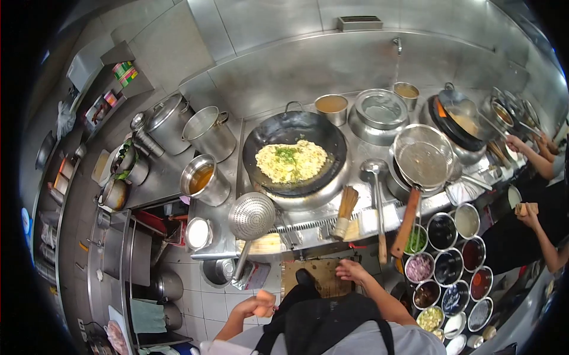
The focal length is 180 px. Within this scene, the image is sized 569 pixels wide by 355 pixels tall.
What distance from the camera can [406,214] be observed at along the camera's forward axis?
1.714ft

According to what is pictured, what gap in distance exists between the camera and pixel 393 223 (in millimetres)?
632

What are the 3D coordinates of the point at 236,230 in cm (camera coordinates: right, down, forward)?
(-30.3, 26.5, 79.5)

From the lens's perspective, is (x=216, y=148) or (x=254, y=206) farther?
(x=216, y=148)

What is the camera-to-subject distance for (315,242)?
2.308 feet

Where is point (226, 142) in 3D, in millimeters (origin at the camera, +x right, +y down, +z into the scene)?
(-456, -199, 1047)

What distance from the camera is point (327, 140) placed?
77.0 centimetres

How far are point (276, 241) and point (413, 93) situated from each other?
119.5 centimetres

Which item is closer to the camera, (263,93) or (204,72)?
(204,72)

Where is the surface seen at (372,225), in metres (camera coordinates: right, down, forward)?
(0.273, 0.196, 0.641)

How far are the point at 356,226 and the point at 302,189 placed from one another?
0.905 ft

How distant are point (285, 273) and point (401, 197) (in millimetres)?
1091

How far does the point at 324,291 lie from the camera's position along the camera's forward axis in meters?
1.223

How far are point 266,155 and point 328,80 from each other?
705mm

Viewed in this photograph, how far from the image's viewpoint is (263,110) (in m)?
1.273

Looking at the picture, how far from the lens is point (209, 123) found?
0.984 m

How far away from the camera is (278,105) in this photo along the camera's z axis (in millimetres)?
1247

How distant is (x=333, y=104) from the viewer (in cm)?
101.6

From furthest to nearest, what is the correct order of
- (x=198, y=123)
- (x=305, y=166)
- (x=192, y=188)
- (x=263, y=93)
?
(x=263, y=93) → (x=198, y=123) → (x=192, y=188) → (x=305, y=166)

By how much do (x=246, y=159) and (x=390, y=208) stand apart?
0.659 metres

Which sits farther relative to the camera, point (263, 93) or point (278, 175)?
point (263, 93)

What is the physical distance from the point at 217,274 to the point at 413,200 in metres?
1.268

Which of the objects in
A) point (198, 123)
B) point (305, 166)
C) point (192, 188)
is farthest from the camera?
point (198, 123)
